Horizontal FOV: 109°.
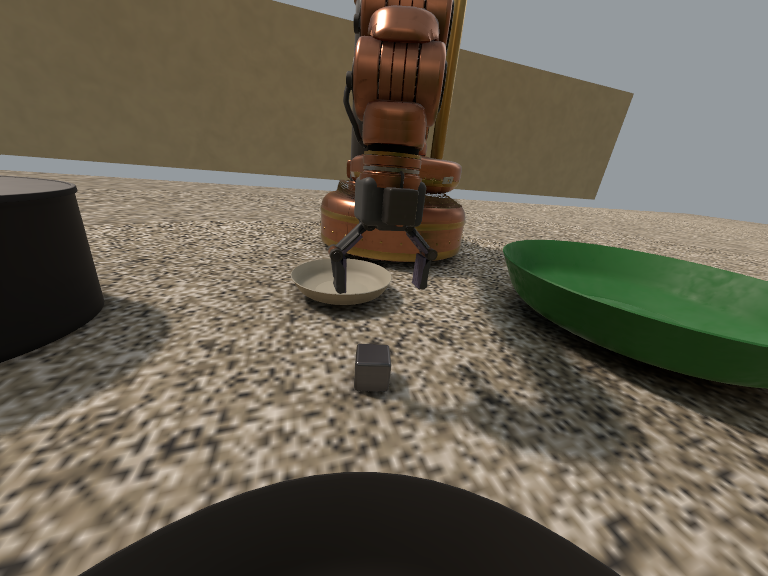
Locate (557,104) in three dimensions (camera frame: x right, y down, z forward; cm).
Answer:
(410.8, -434.5, 651.8)

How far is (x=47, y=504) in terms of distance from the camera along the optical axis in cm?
23.9

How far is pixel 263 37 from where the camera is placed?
14.843 ft

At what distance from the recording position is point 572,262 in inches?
34.14

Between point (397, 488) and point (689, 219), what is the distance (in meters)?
5.97

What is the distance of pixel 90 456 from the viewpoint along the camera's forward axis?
0.28 m

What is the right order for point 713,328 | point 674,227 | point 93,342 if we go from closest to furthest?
point 93,342 < point 713,328 < point 674,227

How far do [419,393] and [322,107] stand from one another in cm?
604.3

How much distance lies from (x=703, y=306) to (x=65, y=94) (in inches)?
282.68

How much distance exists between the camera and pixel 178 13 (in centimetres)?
413.8

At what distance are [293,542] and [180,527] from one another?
0.07 metres

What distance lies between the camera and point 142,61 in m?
4.22

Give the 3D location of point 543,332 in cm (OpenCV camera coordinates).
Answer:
(34.2, 9.5, 59.0)

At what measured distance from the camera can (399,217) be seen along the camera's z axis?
28.2 centimetres

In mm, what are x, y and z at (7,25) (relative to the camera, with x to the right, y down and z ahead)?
(-5085, -3545, 3718)

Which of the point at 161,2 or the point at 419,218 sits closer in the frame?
the point at 419,218

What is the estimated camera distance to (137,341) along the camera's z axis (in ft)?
1.47

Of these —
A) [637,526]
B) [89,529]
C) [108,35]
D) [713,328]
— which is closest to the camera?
[89,529]

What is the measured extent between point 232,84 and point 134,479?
20.123 ft

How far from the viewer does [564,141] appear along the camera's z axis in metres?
6.97

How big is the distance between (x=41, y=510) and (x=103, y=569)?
17.9 cm

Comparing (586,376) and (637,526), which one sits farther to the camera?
(586,376)

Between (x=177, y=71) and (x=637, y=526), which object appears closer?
(x=637, y=526)
